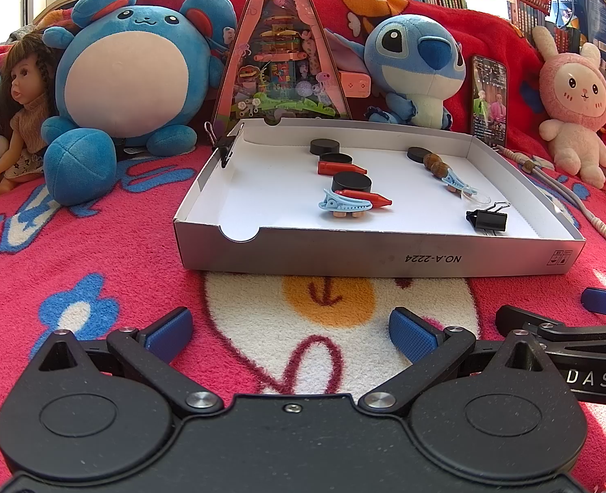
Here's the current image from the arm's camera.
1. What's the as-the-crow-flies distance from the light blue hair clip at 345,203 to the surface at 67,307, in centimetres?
about 20.0 cm
